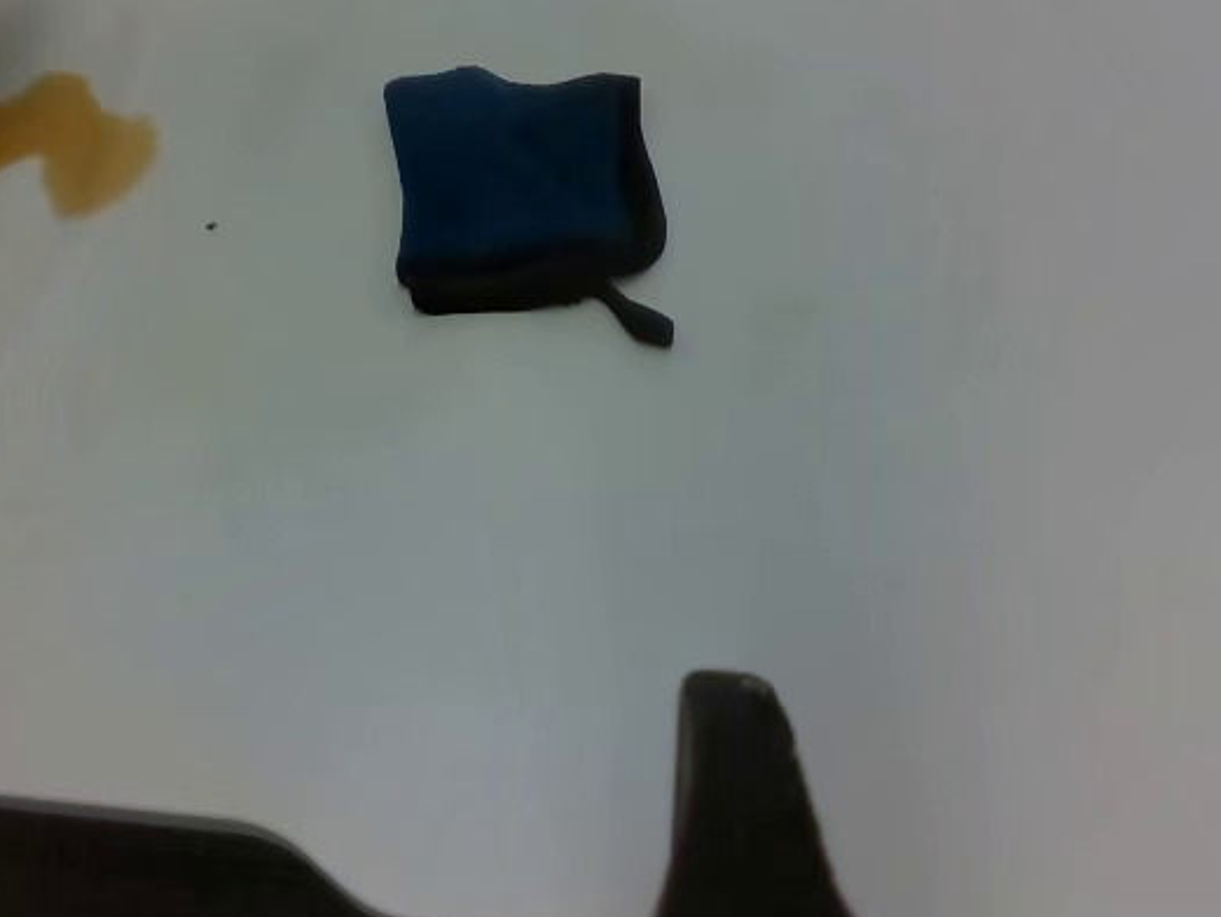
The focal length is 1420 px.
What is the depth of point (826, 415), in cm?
53.3
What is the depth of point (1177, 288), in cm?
55.4
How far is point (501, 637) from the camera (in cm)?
49.4
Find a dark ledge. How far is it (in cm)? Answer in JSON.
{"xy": [8, 876], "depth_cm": 46.7}
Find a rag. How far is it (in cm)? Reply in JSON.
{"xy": [518, 188], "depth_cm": 58.4}
